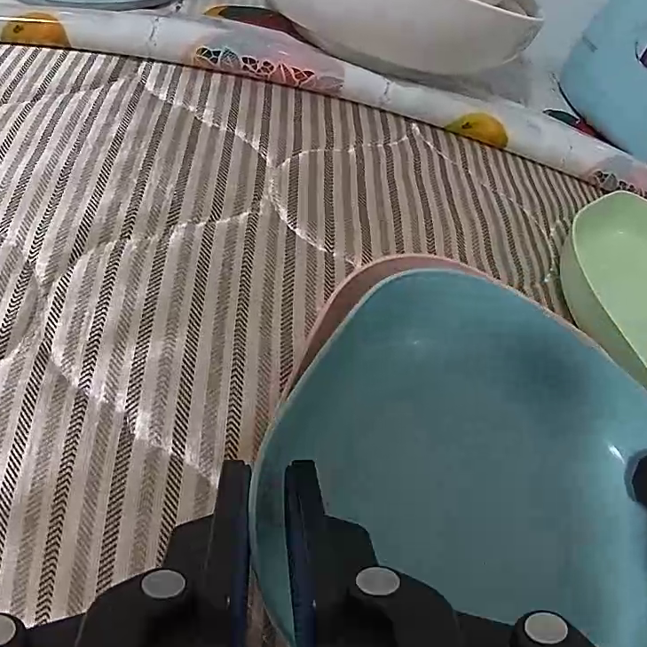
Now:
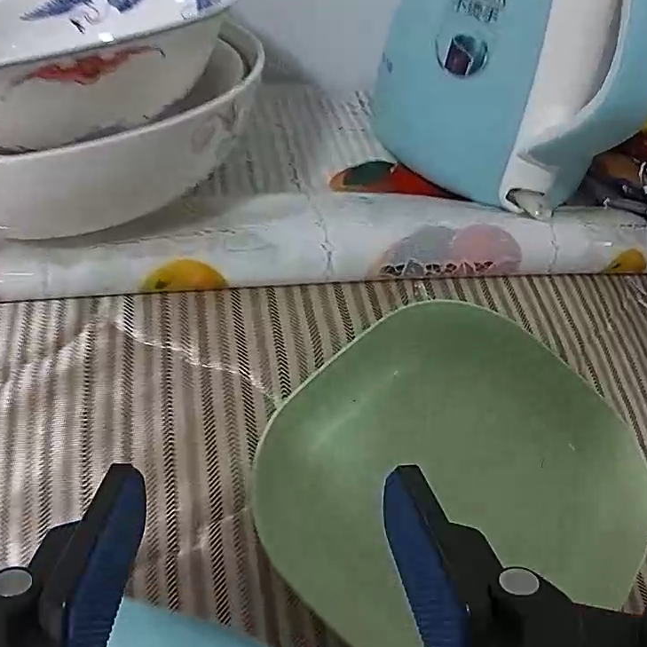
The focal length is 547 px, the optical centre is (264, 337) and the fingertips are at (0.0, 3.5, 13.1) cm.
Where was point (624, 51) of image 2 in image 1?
out of view
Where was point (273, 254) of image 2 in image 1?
[538, 134]
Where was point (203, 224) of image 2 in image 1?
[483, 101]
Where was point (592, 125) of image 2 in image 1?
out of view
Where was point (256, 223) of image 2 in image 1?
[518, 112]
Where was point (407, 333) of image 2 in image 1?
[624, 212]
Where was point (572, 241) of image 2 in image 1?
out of view
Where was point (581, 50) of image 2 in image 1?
out of view
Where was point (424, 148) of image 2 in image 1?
[607, 110]
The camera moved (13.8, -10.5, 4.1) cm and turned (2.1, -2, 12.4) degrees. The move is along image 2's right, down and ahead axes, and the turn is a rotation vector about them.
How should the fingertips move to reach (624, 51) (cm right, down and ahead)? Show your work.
Match in image 1: out of view, so can't triangulate
Estimated depth ≈ 15.7 cm
Right of the camera ≈ 14.1 cm
Down from the camera ≈ -11.2 cm
Offset = (right, down, depth) - fingertips = (14.1, -11.2, 15.7) - (0.0, 3.5, 13.1) = (14.1, -14.7, 2.6) cm
Is that point where the fingertips would close? no
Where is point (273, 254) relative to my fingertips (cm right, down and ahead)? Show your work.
Match in image 1: (538, 134)
Lens distortion: too large to triangulate
Estimated depth ≈ 23.4 cm
Right of the camera = (x - centre x) · depth / focal length = (273 - 264) · 23.4 / 547 = 0.4 cm
Down from the camera = (y - centre y) · depth / focal length = (254 - 337) · 23.4 / 547 = -3.6 cm
Offset = (right, down, depth) - fingertips = (0.4, -3.6, 23.4) - (0.0, 3.5, 13.1) = (0.4, -7.1, 10.3) cm
Is that point where the fingertips would close? no
